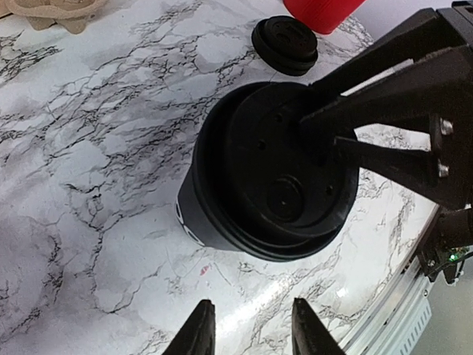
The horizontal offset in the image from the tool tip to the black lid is 37 mm to the right.
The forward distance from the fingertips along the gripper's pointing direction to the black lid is 267 mm.
